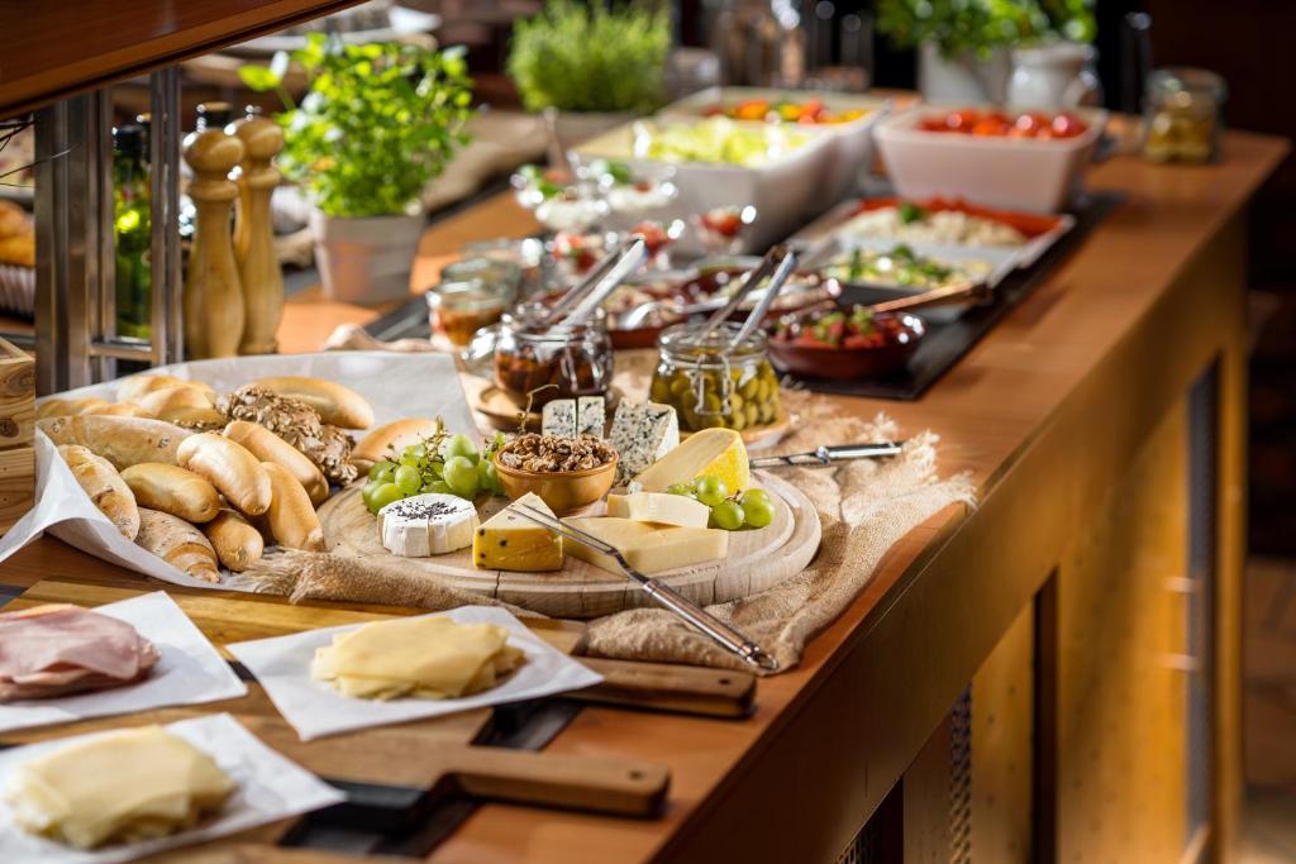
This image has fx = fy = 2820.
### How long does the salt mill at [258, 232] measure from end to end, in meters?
0.21 m.

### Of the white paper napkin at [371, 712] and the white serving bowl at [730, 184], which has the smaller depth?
The white paper napkin.

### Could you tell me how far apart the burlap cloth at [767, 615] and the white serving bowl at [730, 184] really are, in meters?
1.17 m.

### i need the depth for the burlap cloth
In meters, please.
1.92 m.

